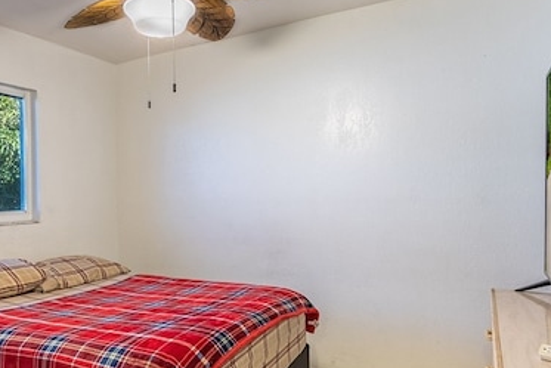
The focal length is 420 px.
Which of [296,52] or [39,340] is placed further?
[296,52]

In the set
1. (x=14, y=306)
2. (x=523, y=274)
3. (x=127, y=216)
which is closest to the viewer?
(x=14, y=306)

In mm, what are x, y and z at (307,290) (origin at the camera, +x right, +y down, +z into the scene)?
(213, 764, 3035)

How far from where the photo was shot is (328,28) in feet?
9.90

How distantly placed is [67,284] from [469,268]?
2.53m

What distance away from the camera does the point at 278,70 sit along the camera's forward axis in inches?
124

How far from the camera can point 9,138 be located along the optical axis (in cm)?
295

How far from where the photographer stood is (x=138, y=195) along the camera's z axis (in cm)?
370

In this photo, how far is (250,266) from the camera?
3.23 metres

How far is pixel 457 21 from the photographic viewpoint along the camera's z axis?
272 centimetres

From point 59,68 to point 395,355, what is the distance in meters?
3.29

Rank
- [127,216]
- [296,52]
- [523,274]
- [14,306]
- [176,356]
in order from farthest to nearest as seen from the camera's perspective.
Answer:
[127,216]
[296,52]
[523,274]
[14,306]
[176,356]

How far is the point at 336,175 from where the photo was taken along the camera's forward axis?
2972 mm

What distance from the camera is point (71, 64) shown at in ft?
11.0

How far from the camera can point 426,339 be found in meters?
2.73

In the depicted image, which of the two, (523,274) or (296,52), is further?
(296,52)

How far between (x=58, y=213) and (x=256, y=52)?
203cm

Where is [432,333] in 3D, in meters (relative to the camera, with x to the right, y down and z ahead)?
(0.94, 0.92, 2.71)

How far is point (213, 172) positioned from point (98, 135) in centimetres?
116

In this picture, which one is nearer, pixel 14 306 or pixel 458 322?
pixel 14 306

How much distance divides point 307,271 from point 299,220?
364mm

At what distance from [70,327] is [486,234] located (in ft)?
7.63

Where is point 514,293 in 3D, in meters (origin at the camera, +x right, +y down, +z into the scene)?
(1.14, 0.54, 2.20)
